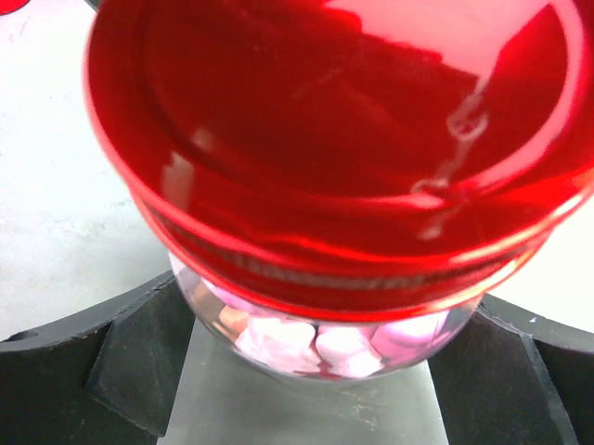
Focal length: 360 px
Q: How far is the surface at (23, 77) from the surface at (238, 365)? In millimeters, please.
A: 222
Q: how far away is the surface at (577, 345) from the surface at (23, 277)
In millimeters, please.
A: 207
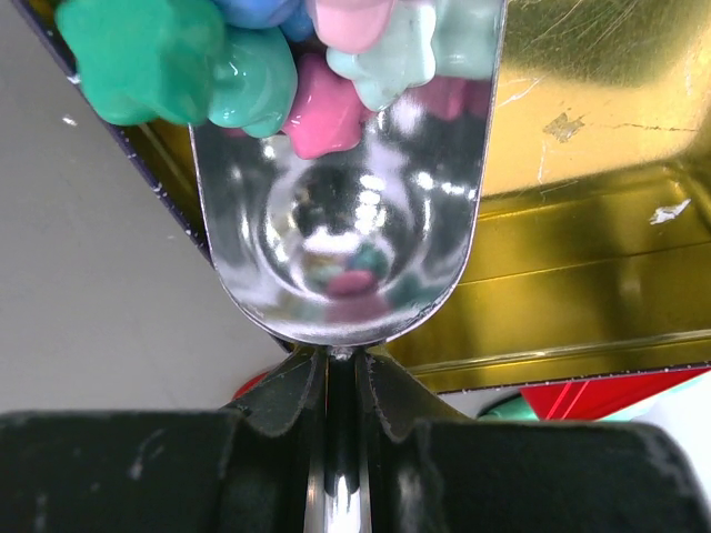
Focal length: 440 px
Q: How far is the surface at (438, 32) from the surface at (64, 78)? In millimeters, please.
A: 93
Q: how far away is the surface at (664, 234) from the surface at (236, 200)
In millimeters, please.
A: 170
